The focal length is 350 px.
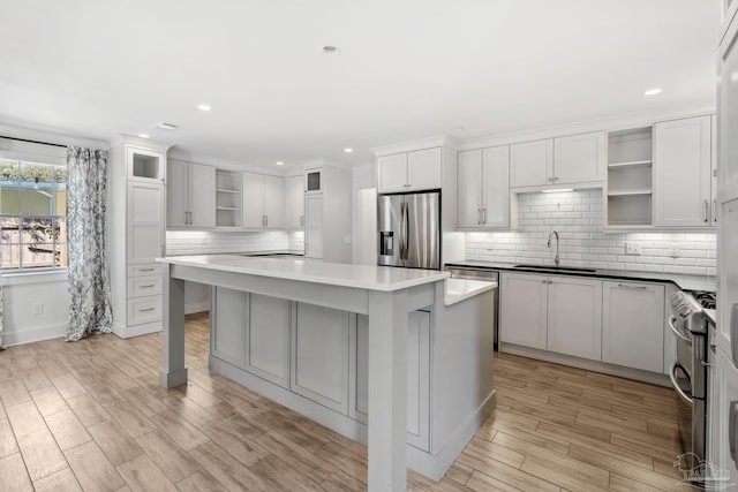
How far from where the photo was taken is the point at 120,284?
4426mm

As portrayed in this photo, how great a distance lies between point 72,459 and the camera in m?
2.01

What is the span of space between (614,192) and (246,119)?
386cm

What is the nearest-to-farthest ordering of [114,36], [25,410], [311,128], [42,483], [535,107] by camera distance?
[42,483], [114,36], [25,410], [535,107], [311,128]

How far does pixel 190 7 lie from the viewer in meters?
1.89

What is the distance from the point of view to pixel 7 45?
2246 mm

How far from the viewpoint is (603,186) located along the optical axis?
141 inches

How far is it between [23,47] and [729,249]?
3745 mm

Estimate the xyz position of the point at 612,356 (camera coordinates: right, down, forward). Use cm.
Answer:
(226, 103, 328)

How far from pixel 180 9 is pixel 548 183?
11.9ft

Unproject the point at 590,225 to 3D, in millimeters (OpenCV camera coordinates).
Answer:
(2444, -229, 3895)

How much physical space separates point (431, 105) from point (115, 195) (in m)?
4.03

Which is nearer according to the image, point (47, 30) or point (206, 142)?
point (47, 30)

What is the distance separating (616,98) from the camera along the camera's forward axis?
307 centimetres

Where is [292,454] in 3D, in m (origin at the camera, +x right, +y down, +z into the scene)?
(-0.45, 1.22, 2.07)

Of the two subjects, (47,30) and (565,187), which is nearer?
(47,30)

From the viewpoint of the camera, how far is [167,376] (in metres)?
2.93

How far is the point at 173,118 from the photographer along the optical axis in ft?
12.0

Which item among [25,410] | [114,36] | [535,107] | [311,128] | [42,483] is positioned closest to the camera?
[42,483]

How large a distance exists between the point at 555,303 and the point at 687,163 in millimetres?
1718

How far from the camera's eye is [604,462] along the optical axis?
6.61 ft

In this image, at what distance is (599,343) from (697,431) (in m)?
1.62

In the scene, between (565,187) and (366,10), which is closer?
(366,10)
